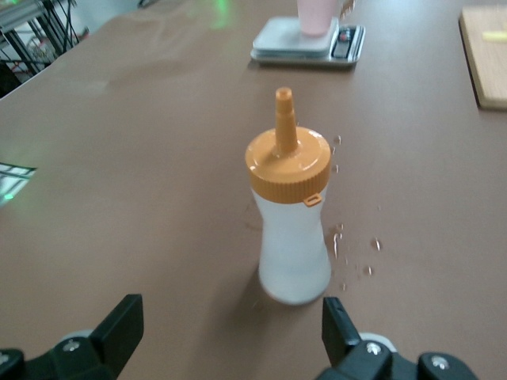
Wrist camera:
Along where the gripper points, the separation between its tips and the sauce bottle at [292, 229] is 4cm.
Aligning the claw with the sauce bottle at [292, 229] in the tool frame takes 4cm right and 3cm up.
